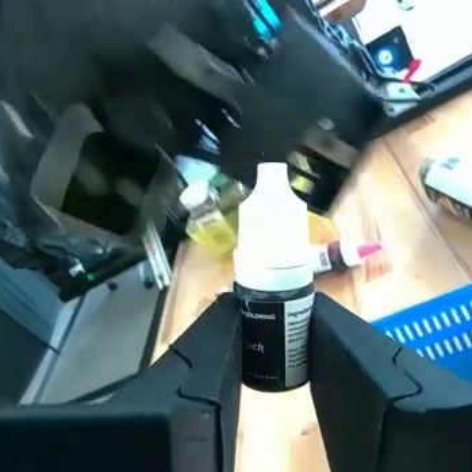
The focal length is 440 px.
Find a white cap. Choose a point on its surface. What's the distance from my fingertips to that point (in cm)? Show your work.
Where the fingertips would meet: pixel (282, 315), depth ≈ 10.9 cm
White cap: pixel (271, 254), depth ≈ 8.9 cm
Ahead = object depth - fingertip depth = 8.9 - 10.9 = -2.0 cm
Right of the fingertips ≈ -0.4 cm
Down from the fingertips ≈ -1.6 cm
Total distance = √(ahead² + right² + down²) = √((-2.0)² + (-0.4)² + (-1.6)²) = 2.6 cm
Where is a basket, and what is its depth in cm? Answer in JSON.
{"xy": [465, 330], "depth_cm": 32.4}
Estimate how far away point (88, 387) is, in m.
2.246
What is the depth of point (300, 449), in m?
0.354
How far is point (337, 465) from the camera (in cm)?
8.2
